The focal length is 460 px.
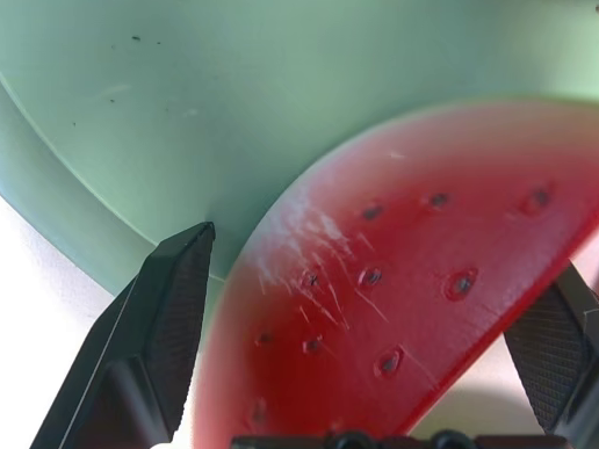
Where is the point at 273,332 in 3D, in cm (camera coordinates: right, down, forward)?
(-0.6, 2.4, 10.3)

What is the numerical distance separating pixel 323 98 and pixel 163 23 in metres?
0.047

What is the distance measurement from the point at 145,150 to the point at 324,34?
5.9 cm

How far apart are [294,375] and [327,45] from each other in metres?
0.088

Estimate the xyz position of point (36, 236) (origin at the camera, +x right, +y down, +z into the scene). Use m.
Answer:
(-0.072, 0.003, 0.127)

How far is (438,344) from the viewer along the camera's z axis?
0.269 feet

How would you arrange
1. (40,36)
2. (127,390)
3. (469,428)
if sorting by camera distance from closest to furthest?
1. (127,390)
2. (40,36)
3. (469,428)

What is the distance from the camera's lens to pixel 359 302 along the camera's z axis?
0.094m

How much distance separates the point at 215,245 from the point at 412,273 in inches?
2.79

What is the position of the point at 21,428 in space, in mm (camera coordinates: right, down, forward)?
(-87, 64, 145)

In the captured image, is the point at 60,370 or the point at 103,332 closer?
the point at 103,332

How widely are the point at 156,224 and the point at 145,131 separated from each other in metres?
0.028

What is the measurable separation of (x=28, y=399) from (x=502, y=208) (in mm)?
145

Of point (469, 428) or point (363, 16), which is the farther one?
point (469, 428)

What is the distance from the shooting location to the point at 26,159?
12.2 centimetres

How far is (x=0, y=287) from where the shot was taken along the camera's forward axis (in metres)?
0.129

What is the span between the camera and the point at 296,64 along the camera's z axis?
127mm

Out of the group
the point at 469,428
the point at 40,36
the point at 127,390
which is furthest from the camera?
the point at 469,428

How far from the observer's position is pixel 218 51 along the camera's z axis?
122mm

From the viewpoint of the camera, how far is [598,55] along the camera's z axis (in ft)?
0.475

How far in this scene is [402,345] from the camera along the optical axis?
8.5 centimetres

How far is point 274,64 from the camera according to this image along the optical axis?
0.126 m
